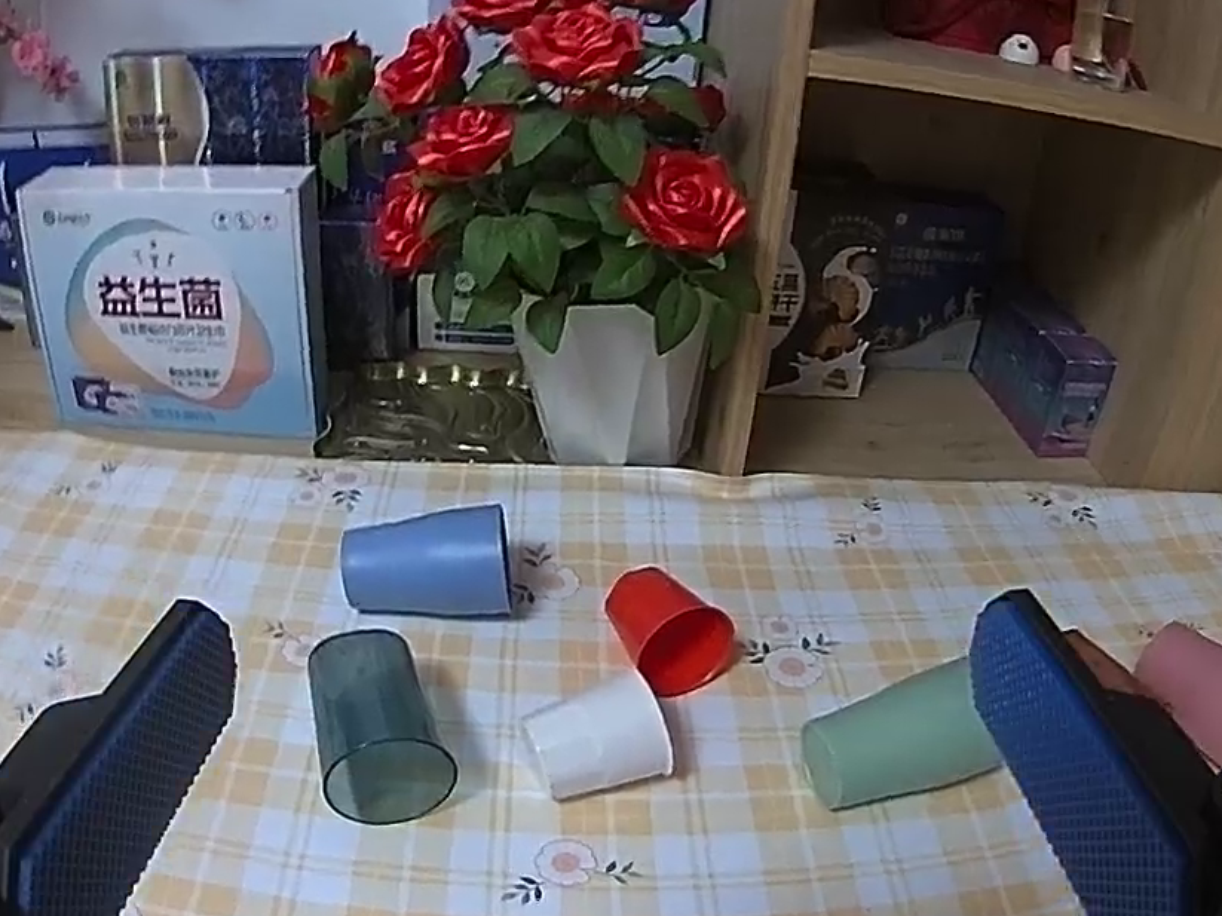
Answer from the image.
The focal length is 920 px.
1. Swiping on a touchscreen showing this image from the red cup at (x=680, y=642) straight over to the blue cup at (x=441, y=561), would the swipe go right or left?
left
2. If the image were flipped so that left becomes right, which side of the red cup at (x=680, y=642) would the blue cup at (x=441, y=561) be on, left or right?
right
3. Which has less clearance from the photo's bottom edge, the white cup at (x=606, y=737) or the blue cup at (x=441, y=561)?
the white cup
